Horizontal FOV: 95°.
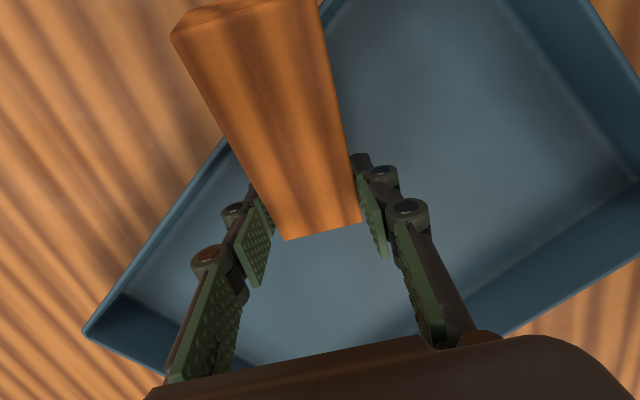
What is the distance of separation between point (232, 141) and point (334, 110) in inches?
1.78

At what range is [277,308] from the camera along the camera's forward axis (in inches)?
10.75

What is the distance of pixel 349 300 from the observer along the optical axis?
267 millimetres

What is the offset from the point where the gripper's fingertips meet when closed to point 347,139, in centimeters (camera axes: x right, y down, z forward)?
(2.3, -4.1, 3.4)

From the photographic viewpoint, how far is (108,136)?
209 mm

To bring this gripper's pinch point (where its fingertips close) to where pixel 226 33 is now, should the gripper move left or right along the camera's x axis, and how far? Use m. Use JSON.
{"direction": "left", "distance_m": 0.027}

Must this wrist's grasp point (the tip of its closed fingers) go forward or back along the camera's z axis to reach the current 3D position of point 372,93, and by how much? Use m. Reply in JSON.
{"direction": "forward", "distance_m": 0.021}

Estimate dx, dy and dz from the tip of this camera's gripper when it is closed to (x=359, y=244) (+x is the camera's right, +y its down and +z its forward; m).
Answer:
(0.036, 0.037, 0.071)

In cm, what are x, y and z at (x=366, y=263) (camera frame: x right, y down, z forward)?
(3.9, 5.4, 24.9)

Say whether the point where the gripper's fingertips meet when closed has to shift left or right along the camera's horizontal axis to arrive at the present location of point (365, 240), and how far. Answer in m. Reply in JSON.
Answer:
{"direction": "right", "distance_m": 0.041}

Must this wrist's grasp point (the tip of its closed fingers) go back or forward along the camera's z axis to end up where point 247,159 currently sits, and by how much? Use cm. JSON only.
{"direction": "back", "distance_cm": 3.6}

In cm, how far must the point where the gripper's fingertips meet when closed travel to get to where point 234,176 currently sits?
7.7

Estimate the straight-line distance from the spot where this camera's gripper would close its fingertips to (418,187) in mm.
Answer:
91

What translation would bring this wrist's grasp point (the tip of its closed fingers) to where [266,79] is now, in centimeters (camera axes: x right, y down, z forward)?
(-1.6, -4.4, -6.1)

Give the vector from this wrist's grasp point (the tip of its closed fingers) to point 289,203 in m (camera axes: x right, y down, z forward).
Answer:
(-0.012, 0.003, -0.013)

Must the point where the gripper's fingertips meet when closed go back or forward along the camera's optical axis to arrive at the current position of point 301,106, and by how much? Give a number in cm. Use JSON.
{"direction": "back", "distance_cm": 5.1}

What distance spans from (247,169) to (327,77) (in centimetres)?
5.5

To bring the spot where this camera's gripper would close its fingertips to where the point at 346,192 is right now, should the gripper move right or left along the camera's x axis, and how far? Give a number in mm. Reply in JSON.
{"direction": "right", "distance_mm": 18}

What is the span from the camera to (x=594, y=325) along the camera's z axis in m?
0.279

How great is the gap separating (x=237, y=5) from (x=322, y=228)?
0.116m
